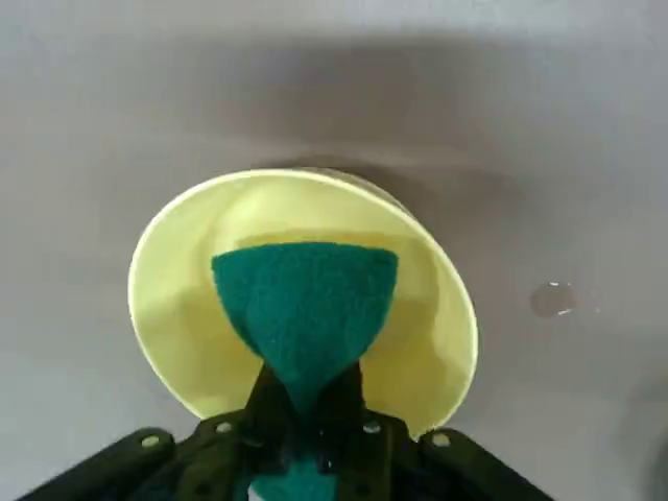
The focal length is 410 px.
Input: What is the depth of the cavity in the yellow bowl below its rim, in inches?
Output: 1.8
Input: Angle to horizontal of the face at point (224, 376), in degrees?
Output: 69
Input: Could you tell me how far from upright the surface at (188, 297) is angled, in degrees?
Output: 18
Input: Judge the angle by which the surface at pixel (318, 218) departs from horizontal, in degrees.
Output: 5
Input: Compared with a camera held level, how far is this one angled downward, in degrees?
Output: 63
